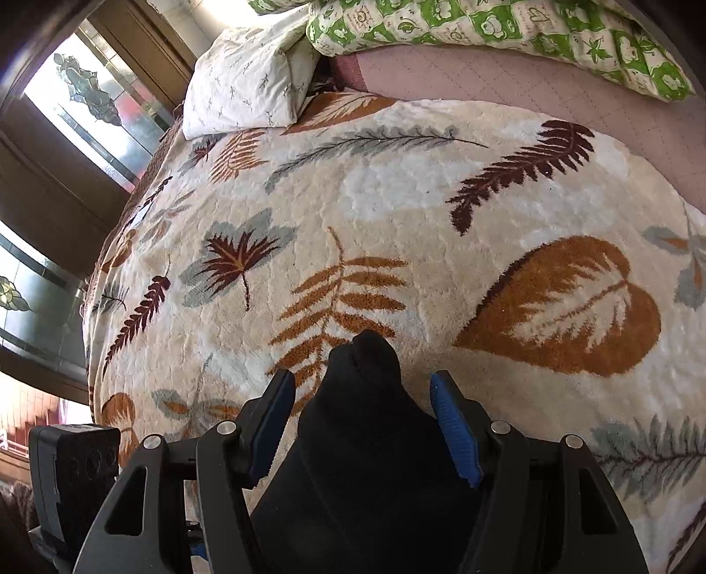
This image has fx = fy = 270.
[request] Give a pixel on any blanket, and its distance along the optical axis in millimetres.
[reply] (397, 198), 225 mm
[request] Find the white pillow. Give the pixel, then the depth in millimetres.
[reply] (247, 84), 305 mm
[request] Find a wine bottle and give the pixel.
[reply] I don't see a wine bottle.
